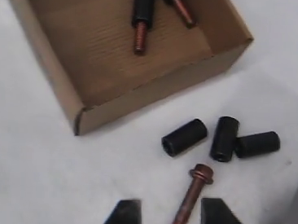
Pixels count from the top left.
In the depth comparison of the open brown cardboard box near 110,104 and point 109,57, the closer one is the open brown cardboard box near 110,104.
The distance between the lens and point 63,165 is twenty-nine centimetres.
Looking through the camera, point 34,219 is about twenty-eight centimetres away.
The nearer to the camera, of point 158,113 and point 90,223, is point 90,223.
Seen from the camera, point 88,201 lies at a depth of twenty-nine centimetres.
